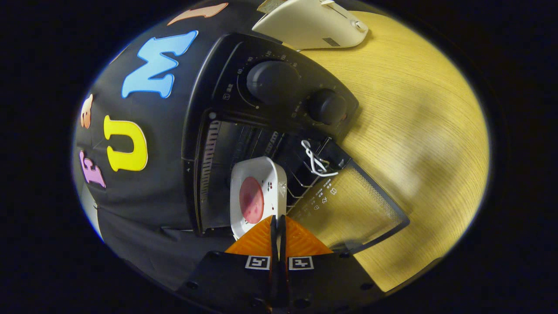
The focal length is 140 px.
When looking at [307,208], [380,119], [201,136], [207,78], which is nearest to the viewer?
[207,78]

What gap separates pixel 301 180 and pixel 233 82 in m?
0.155

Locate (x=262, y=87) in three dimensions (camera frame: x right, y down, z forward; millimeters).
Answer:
(-13, -53, 79)

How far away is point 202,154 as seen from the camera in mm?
110

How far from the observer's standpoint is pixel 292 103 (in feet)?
0.358

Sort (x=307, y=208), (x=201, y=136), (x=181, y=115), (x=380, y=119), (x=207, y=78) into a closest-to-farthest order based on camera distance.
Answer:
1. (x=207, y=78)
2. (x=201, y=136)
3. (x=380, y=119)
4. (x=307, y=208)
5. (x=181, y=115)

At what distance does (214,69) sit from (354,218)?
228 millimetres

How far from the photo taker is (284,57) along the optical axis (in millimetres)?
76

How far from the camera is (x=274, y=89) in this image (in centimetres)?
8.3

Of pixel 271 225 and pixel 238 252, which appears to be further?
pixel 271 225

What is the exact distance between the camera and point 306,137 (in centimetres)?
14.9

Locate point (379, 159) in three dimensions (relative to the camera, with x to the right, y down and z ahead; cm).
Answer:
(12.0, 0.0, 14.5)

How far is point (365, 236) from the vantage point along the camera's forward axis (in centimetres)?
12.8

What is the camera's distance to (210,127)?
9.5 cm

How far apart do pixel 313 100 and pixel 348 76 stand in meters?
0.161

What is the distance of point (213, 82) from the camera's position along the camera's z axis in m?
0.069

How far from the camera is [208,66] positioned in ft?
0.193

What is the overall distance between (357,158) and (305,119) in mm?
100

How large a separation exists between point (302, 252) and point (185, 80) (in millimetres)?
646

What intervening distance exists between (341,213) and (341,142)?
11.8 centimetres

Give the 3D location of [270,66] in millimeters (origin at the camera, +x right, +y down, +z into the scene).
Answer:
(-8, -66, 70)

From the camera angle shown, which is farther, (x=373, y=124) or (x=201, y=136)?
(x=373, y=124)

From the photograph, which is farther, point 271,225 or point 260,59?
point 271,225
